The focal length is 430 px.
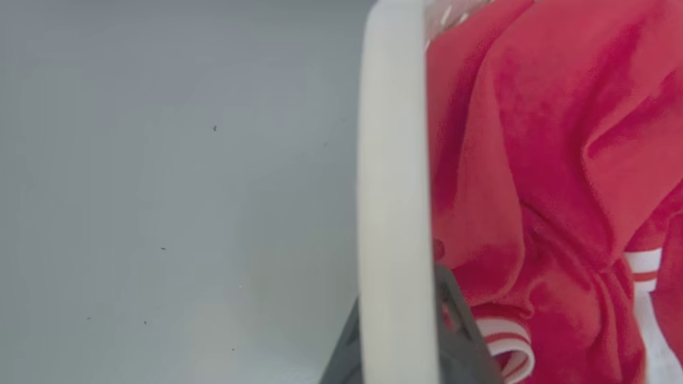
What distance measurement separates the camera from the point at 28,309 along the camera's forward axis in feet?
0.718

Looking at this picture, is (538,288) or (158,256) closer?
(538,288)

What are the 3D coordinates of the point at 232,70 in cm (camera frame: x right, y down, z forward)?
(-5.3, -6.1, 22.7)

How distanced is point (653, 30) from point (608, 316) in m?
0.099

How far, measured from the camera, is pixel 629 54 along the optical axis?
12.5cm

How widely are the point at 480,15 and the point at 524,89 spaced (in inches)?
1.06

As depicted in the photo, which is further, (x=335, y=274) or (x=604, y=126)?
(x=335, y=274)

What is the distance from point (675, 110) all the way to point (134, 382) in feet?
0.837

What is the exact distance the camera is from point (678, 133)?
0.125 metres

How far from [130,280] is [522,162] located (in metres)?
0.187

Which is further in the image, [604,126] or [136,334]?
[136,334]

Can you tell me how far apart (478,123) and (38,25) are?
0.228 meters

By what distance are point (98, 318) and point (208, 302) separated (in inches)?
1.99

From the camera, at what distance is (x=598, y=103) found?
5.02 inches

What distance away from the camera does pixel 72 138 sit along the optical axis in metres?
0.227

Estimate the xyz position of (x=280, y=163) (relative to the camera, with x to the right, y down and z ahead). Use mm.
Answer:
(-30, -14, 221)

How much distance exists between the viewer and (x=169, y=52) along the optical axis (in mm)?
229

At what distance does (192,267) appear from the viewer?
218 mm

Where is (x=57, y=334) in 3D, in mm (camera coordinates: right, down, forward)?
(-132, 67, 217)

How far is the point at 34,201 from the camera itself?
0.224 m

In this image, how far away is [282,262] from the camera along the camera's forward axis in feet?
0.710
